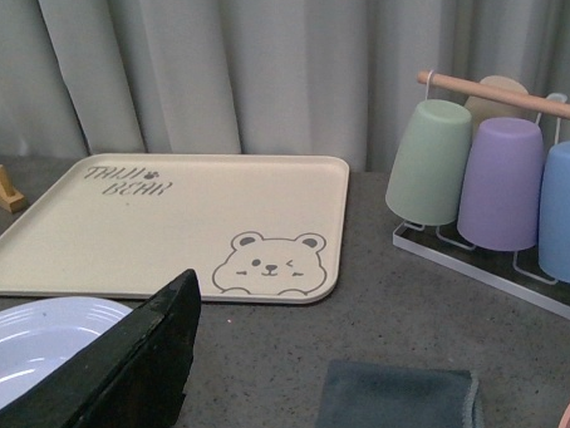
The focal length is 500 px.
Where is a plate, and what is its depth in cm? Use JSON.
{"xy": [126, 221], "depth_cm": 59.2}
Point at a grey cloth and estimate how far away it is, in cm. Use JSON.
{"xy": [397, 416], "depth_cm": 36.2}
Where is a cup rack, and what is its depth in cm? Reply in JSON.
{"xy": [514, 274], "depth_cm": 49.1}
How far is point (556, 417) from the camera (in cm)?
36.9
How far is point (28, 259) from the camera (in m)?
0.540
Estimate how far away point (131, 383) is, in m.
0.074
